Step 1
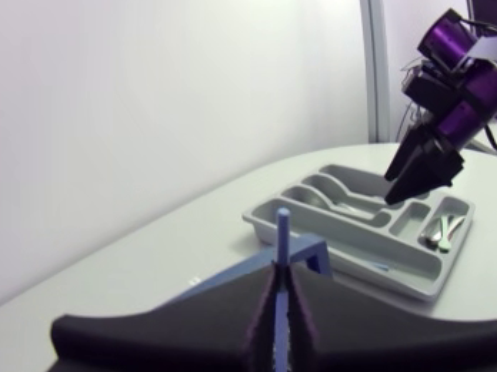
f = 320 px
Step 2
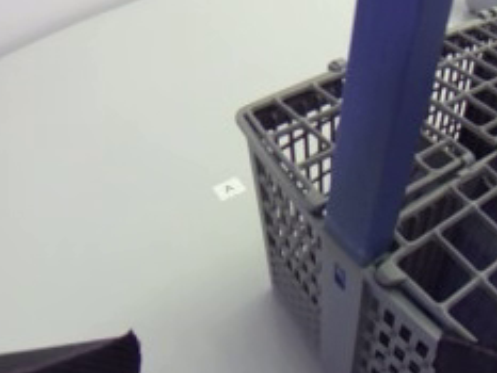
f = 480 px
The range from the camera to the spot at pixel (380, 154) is 0.107m.
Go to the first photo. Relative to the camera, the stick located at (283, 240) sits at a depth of 0.111m.
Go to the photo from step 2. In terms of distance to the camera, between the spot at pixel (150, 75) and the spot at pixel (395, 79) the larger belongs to the spot at pixel (150, 75).
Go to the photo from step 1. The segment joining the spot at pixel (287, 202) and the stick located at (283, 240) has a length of 0.496m.
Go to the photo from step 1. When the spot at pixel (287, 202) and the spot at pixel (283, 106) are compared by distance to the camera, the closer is the spot at pixel (287, 202).
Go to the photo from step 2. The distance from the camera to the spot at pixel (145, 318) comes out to 0.259m.
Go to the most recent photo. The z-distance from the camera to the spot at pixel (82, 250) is 0.300m.
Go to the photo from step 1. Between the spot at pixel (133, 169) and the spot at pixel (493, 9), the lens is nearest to the spot at pixel (133, 169).
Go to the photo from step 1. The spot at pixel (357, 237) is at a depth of 0.508m.
